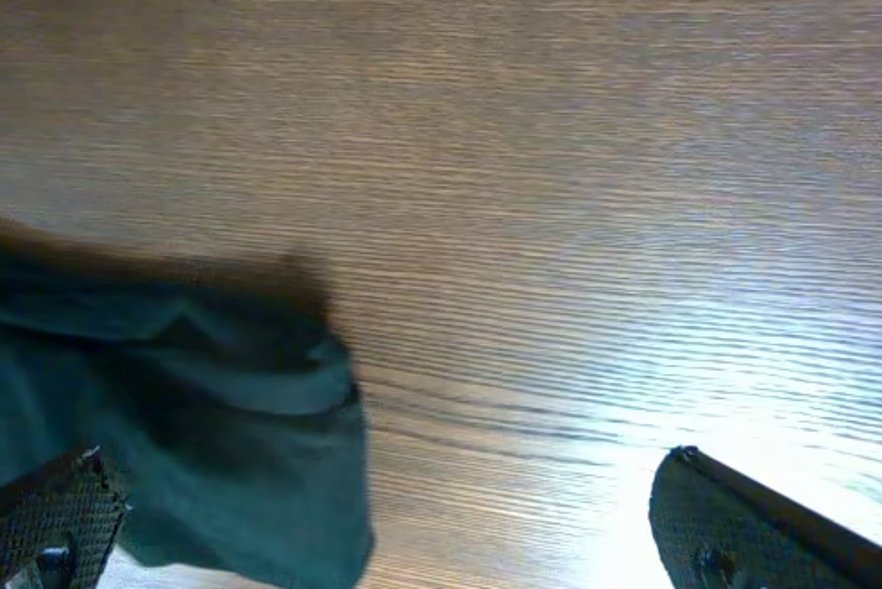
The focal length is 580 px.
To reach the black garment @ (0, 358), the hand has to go left.
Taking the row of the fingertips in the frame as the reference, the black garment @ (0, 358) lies above it.
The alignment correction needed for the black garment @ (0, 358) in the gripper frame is 14.7 cm to the left and 5.3 cm down.
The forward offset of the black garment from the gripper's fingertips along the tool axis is 11.3 cm.
